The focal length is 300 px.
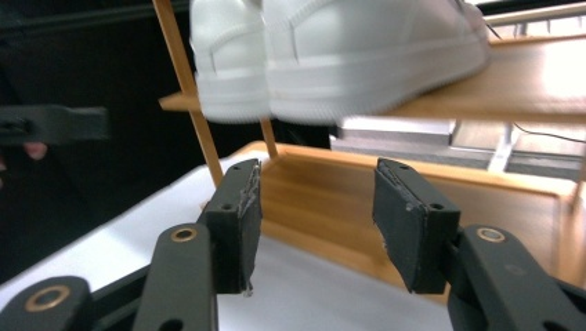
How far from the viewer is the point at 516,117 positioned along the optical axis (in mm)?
177

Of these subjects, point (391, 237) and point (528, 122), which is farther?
point (528, 122)

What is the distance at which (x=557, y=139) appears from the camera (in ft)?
5.216

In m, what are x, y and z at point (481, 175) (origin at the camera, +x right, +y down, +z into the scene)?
(0.263, 0.015, 0.415)

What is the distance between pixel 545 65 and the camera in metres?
0.237

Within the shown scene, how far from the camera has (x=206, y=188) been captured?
0.556 metres

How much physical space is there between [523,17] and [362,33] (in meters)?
1.094

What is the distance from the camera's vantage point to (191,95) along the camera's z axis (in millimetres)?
403

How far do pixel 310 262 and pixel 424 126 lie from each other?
1.709m

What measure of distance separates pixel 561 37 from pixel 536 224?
193 millimetres

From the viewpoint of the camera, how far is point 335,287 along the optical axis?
31.3 cm

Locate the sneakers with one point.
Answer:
(373, 47)

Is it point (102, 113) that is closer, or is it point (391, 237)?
point (391, 237)

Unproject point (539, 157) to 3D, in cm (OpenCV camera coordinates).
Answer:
(122.4, -3.6, 147.5)

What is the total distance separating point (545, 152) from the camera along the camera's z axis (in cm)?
151.2

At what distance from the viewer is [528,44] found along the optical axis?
0.995 feet

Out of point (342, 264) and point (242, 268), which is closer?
point (242, 268)

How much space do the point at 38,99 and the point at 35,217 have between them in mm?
379
